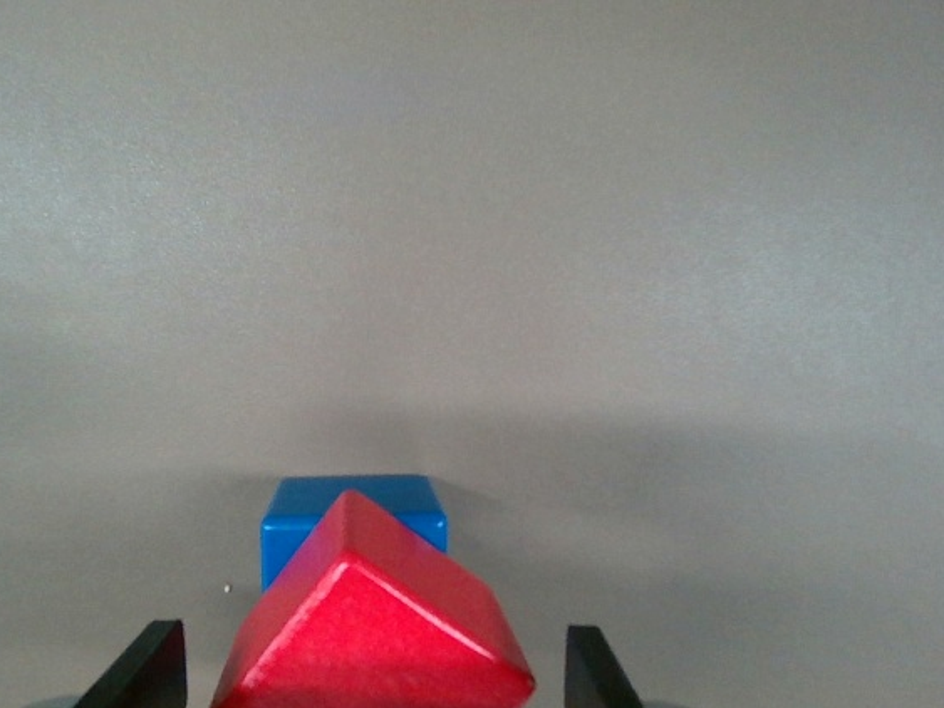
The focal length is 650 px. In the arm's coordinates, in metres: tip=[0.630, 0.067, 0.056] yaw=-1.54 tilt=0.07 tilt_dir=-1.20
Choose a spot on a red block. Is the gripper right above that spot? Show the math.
Red block: pixel (378, 675)
Going straight down, the gripper lands at: (382, 641)
Offset right in the picture: about -0.002 m
Offset up in the picture: about 0.011 m (measured in the arm's xy plane; from this camera angle, the point appears below the landing spot)
Picture right, in the arm's axes = (cos(yaw), sin(yaw)) = (cos(-1.54), sin(-1.54)) = (0.031, -1.000)
Picture up, in the arm's axes = (-sin(yaw), cos(yaw)) = (1.000, 0.031)
Move = offset right * picture right + offset up * picture up = -0.002 * (0.031, -1.000) + 0.011 * (1.000, 0.031) = (0.011, 0.002) m
Goal = tip + move = (0.630, 0.067) + (0.011, 0.002) = (0.641, 0.069) m
Distance to move = sqrt(0.011^2 + 0.002^2) = 0.011 m
Lined up (within 0.02 m)? 0.011 < 0.02, so yes
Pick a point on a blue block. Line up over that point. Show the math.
Blue block: pixel (299, 504)
Going straight down, the gripper lands at: (382, 641)
Offset right in the picture: about -0.023 m
Offset up in the picture: about 0.030 m
Picture right, in the arm's axes = (cos(yaw), sin(yaw)) = (cos(-1.54), sin(-1.54)) = (0.031, -1.000)
Picture up, in the arm's axes = (-sin(yaw), cos(yaw)) = (1.000, 0.031)
Move = offset right * picture right + offset up * picture up = -0.023 * (0.031, -1.000) + 0.030 * (1.000, 0.031) = (0.029, 0.024) m
Goal = tip + move = (0.630, 0.067) + (0.029, 0.024) = (0.659, 0.091) m
Distance to move = sqrt(0.029^2 + 0.024^2) = 0.038 m
Already lined up (within 0.02 m)? 0.038 >= 0.02, so no
